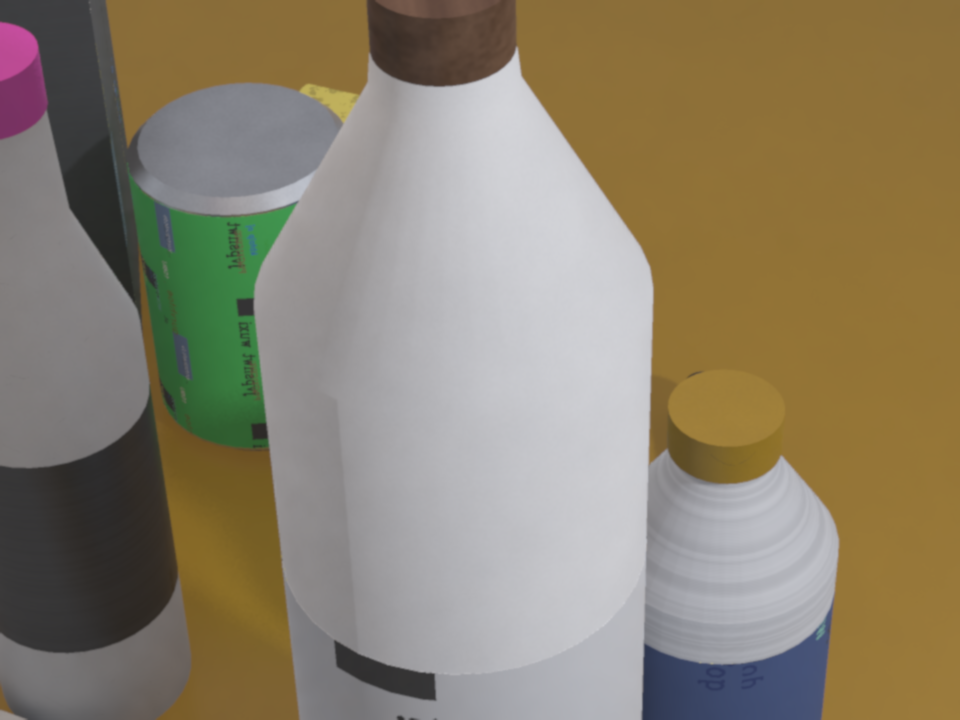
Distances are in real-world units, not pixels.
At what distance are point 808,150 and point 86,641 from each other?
39.7 centimetres

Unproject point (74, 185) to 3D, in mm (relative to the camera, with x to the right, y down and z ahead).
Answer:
(-140, -60, 813)

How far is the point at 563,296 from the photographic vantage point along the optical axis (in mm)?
489

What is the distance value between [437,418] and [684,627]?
154 millimetres

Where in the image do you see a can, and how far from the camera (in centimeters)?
[218,240], 76.2 centimeters

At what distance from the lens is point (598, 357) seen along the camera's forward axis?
49.5 centimetres

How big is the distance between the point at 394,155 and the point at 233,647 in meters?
0.314

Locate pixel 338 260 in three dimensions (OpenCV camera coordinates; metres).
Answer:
(-0.029, -0.021, 0.489)

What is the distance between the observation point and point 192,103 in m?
0.797

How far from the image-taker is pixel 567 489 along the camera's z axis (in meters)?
0.509

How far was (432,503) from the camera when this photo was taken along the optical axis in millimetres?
502

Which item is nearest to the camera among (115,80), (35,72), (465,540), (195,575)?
(465,540)

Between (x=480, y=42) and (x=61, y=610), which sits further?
(x=61, y=610)

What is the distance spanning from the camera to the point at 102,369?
64.4cm

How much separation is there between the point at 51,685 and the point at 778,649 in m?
0.227

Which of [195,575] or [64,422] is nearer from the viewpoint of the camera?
[64,422]

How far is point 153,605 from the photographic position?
2.319 ft

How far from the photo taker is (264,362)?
51.5cm
